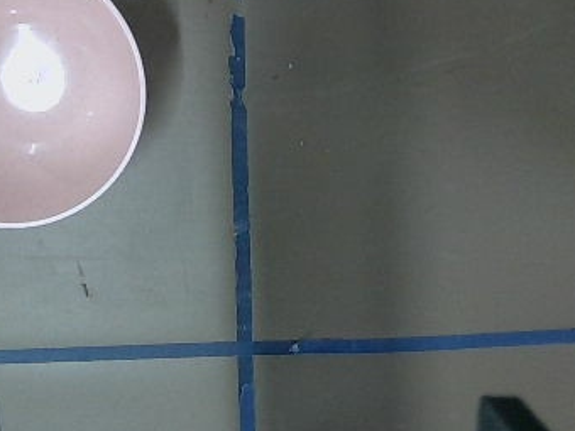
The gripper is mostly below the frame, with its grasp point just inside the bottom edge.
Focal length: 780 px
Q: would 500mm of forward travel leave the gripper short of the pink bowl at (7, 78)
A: no
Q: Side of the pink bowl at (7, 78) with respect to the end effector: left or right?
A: left
